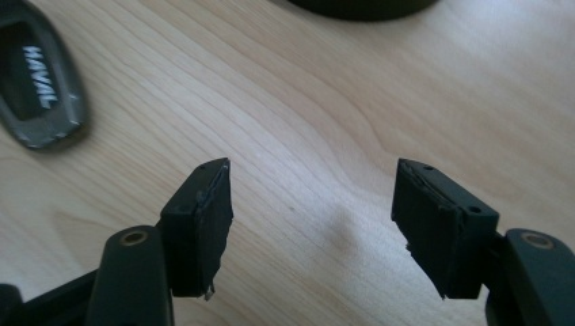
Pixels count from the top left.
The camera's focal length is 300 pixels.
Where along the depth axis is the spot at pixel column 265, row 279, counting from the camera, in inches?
5.1 in

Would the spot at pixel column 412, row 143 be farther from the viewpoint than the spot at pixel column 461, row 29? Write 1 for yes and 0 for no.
0

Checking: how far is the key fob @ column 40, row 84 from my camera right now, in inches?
5.4 in

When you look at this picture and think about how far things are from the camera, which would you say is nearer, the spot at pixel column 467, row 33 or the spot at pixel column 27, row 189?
the spot at pixel column 27, row 189

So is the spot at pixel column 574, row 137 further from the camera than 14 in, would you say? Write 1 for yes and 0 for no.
0

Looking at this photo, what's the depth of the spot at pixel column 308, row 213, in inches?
5.5 in

